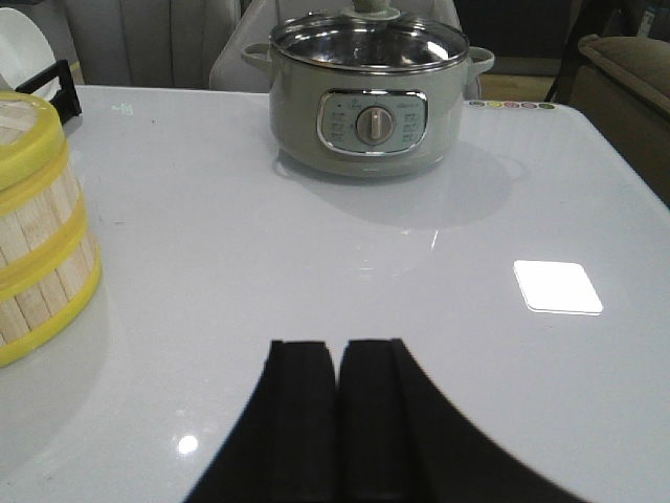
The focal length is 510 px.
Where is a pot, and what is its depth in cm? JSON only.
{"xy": [369, 81], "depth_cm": 53.8}
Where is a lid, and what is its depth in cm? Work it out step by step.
Position in the image: (412, 41)
Opposite edges: (272, 44), (468, 42)
Apparent size = √((468 − 272)² + (44 − 42)²) = 196 px
True size ≈ 23.3 cm
Depth = focal length × true size / apparent size = 510 × 23.3 / 196 = 60.6 cm
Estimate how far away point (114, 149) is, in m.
0.681
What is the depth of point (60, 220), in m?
0.400
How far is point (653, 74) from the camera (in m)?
1.282
